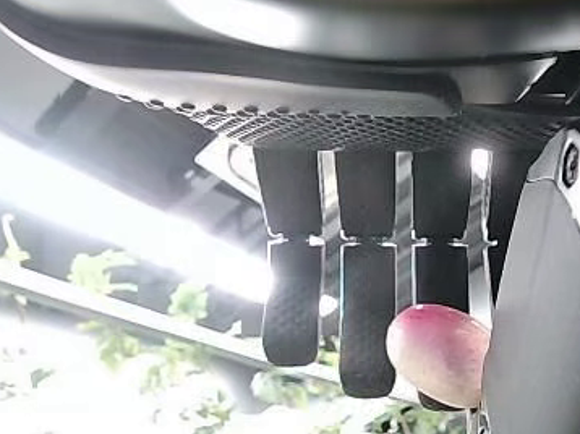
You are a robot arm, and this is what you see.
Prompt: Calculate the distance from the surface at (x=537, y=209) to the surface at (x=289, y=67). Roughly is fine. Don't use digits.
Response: four centimetres

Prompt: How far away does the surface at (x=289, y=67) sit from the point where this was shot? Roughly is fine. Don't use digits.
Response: six centimetres

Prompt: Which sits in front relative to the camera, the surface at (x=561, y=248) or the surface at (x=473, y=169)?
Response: the surface at (x=561, y=248)

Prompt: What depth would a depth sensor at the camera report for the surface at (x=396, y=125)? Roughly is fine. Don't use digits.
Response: nine centimetres

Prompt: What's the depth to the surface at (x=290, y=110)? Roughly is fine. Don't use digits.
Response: seven centimetres

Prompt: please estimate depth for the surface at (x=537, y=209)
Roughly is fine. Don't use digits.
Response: seven centimetres

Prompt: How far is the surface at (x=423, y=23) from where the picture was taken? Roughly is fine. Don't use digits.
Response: five centimetres

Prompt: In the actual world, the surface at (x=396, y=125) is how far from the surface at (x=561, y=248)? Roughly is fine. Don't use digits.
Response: four centimetres

